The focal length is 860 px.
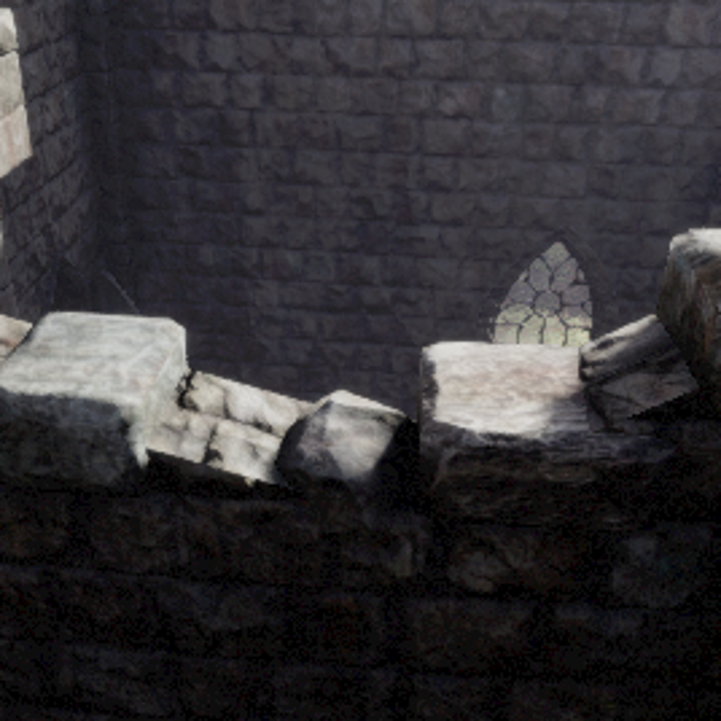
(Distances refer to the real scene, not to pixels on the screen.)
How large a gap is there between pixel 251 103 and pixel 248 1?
122cm

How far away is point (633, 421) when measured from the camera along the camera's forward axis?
11.0 ft

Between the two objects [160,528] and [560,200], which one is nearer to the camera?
[160,528]

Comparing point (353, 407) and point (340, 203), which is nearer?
point (353, 407)

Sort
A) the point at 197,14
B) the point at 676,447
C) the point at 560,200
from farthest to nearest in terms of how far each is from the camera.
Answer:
the point at 560,200, the point at 197,14, the point at 676,447

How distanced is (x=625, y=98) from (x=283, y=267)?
5.12 metres

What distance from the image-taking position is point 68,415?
3.42 metres

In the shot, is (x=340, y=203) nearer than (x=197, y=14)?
No

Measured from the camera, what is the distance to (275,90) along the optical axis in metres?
12.0

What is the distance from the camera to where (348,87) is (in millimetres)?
11880

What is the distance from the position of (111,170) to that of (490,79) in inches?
208

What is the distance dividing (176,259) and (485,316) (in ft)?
15.5

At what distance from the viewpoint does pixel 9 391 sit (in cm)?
342

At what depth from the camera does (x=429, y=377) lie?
3.81 metres

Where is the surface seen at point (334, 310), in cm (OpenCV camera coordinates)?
(-42, -69, 1329)

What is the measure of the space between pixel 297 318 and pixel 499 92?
4252mm

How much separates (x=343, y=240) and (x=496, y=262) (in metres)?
2.23

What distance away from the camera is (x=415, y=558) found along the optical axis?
145 inches

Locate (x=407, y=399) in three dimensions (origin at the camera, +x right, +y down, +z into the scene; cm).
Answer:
(72, 69, 1386)

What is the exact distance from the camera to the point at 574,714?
13.3 ft

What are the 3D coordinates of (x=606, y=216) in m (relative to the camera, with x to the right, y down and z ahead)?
(3.37, -1.91, 12.45)

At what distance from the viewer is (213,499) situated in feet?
11.9

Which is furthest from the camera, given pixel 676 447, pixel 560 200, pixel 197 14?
pixel 560 200
